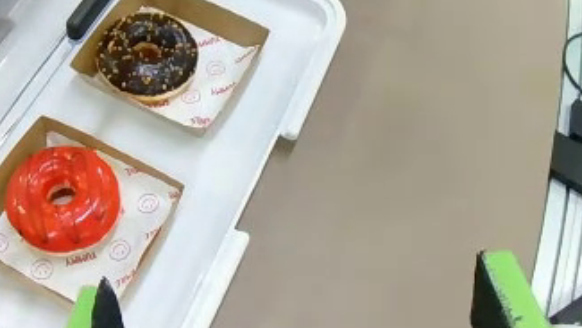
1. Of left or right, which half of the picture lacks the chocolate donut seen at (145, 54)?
Right
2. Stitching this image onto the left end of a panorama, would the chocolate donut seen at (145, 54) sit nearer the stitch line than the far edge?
No
